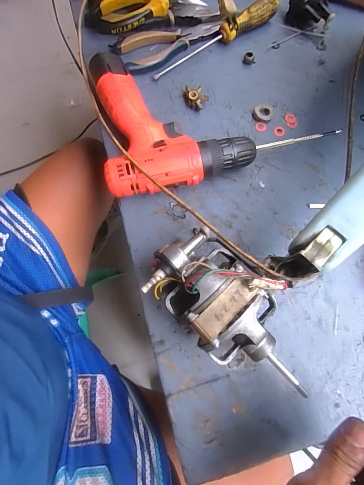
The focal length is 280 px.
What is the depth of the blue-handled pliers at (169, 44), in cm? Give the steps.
Edge pixels: (111, 50), (218, 30)
Actual span across the line of sight ≈ 15.8 cm
Apparent span = √((218 − 111)² + (50 − 30)²) = 109 px
Distance from the camera = focal length × actual span ÷ apparent span = 280 × 15.8 ÷ 109 = 40.6 cm
